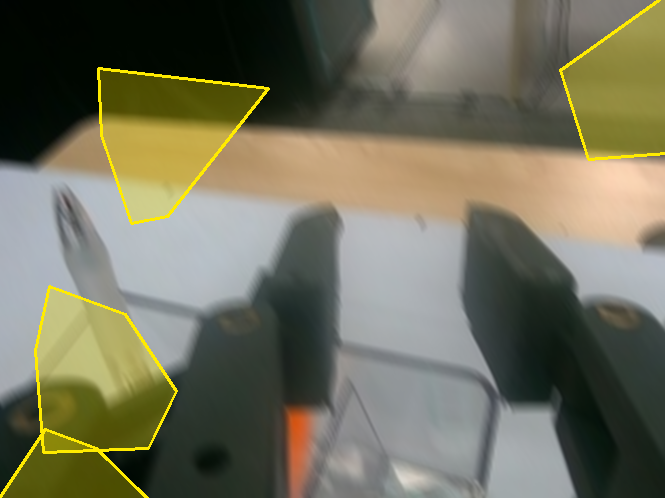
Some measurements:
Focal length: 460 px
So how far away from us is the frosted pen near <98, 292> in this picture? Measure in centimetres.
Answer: 14.5
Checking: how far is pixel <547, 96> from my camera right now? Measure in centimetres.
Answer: 142.9
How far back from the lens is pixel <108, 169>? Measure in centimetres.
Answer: 43.7
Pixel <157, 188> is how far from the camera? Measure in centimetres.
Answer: 36.8
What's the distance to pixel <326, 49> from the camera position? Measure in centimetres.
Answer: 152.8
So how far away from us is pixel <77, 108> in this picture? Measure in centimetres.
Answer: 131.5
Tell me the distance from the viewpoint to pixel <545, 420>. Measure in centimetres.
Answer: 19.3
